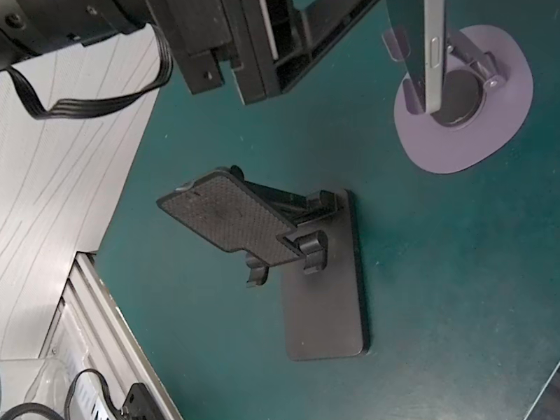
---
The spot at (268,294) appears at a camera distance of 39.2cm.
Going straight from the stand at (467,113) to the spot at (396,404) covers 17.7cm.
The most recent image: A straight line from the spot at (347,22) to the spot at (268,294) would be 26.3cm long.
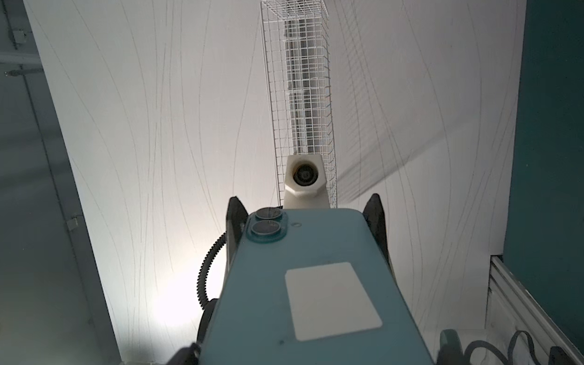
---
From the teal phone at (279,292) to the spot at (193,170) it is 63.9cm.
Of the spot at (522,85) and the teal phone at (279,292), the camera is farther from the spot at (522,85).
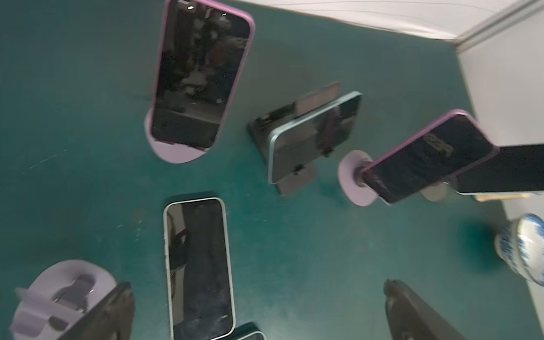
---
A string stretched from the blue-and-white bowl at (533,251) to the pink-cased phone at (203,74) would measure 70.2cm.
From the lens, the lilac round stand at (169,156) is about 34.1cm away.
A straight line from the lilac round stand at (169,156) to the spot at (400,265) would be 39.2cm long.
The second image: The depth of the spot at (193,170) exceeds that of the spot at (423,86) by 13.9cm.
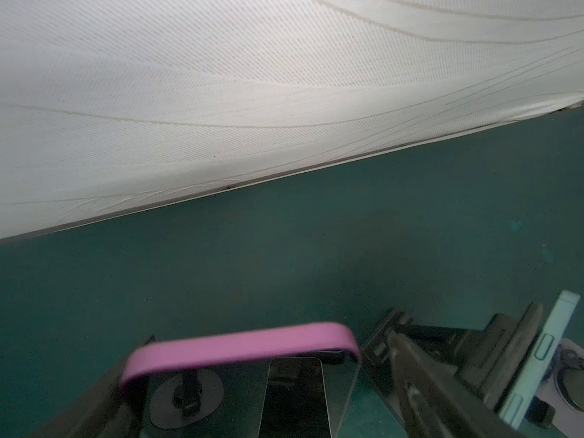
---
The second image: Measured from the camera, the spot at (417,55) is 56.4cm away.
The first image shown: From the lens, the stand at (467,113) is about 29.9cm away.
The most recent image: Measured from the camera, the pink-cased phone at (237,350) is 6.9cm away.
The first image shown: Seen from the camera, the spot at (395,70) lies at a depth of 34.8cm.
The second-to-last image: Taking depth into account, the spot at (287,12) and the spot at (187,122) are 30.5cm apart.
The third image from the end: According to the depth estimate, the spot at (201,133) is 68.8cm from the camera.
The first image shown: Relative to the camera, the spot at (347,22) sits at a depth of 16.2cm.
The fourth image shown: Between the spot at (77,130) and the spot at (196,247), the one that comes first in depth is the spot at (77,130).
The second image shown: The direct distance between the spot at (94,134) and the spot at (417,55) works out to 70.5cm.
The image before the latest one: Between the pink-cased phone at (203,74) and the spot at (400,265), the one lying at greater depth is the spot at (400,265).
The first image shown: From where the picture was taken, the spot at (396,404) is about 29.9cm away.
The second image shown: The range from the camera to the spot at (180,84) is 67.2cm.
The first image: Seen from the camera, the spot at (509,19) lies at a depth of 30.0cm.
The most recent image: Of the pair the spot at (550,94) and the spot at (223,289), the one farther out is the spot at (550,94).
